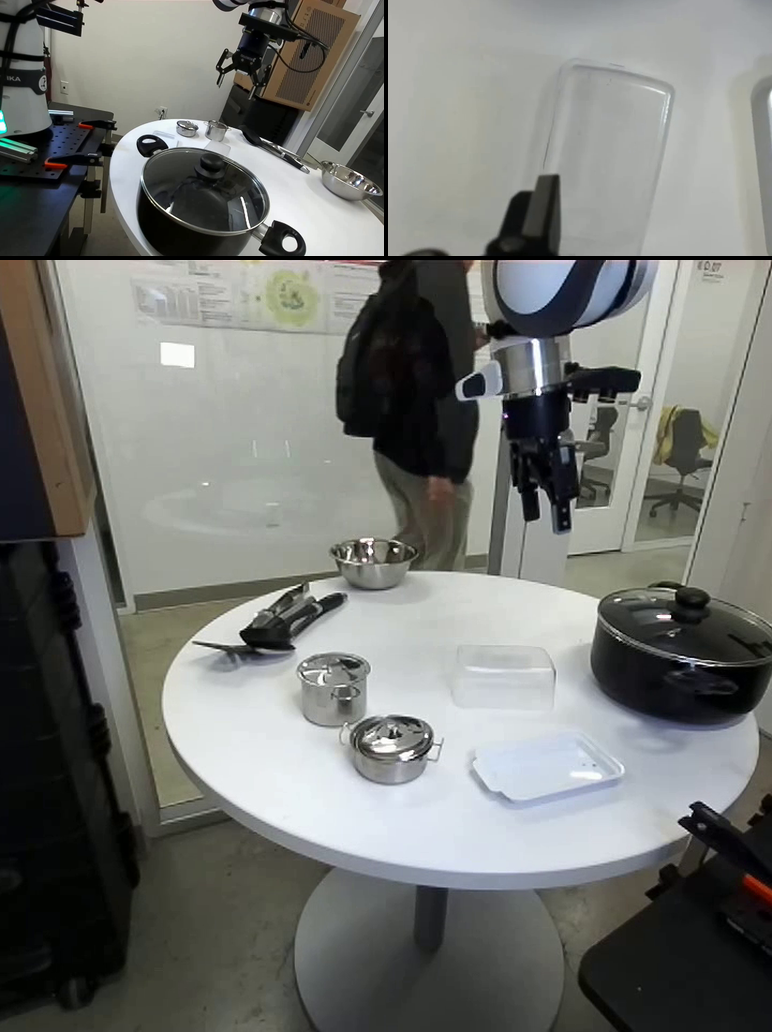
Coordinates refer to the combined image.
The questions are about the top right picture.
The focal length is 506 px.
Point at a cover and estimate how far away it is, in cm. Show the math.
Position in the image: (610, 160)
Edge pixels: (544, 151), (658, 177)
Apparent span = √((658 − 544)² + (177 − 151)²) = 117 px
True span ≈ 9.7 cm
Depth = focal length × true span / apparent span = 506 × 9.7 / 117 = 42.0 cm
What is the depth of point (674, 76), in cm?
41.3
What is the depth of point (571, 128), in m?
0.413
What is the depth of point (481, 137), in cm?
41.1
